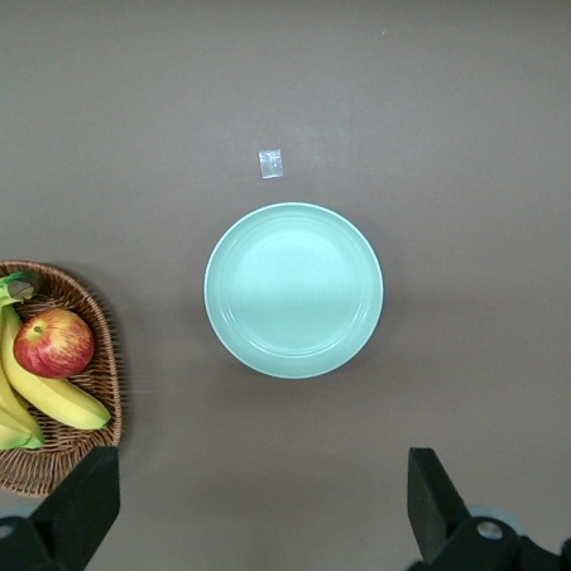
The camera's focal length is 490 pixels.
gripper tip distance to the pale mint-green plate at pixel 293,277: 39.8cm
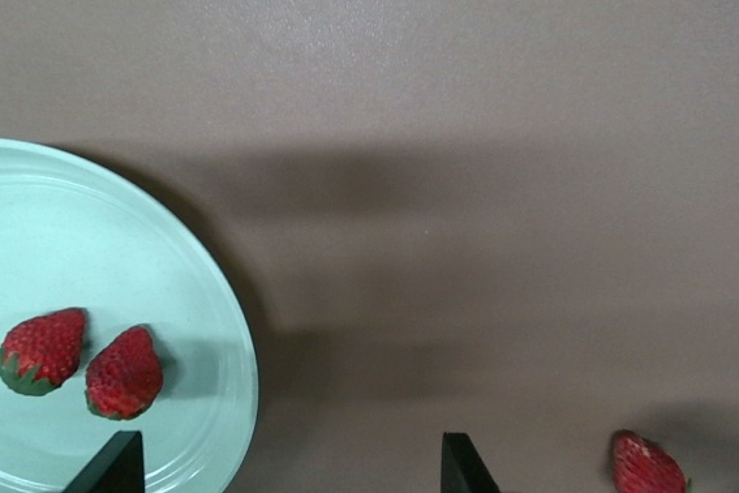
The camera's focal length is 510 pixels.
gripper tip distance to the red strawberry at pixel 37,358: 12.4cm
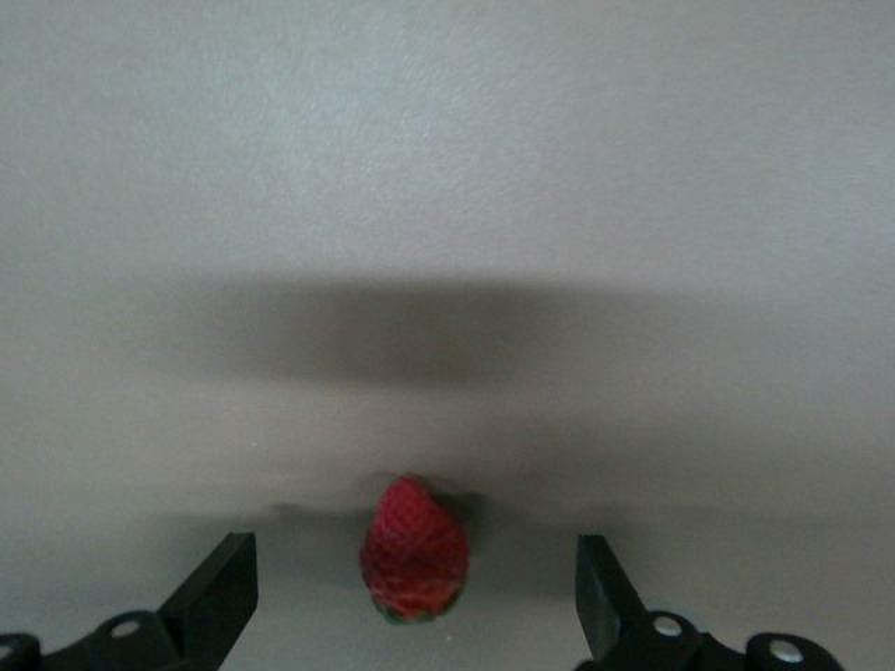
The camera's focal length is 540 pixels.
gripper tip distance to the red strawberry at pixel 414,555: 1.8cm
